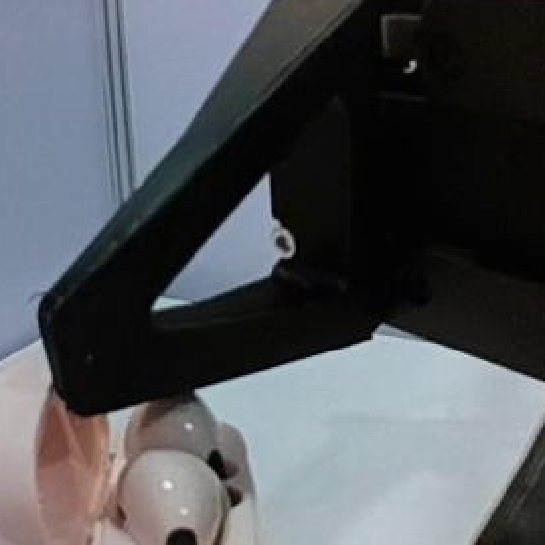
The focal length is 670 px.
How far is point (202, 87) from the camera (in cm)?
100.4
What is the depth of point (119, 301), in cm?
8.3
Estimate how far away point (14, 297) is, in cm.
93.5
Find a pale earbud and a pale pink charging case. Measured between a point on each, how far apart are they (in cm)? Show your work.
Pale earbud: at (172, 500), depth ≈ 7.3 cm
Pale pink charging case: at (32, 467), depth ≈ 6.9 cm
Offset across the image ≈ 1.6 cm
Depth offset = 7.3 − 6.9 = 0.4 cm
Total distance = √(offset across the image² + depth offset²) = √(1.6² + 0.4²) = 1.6 cm
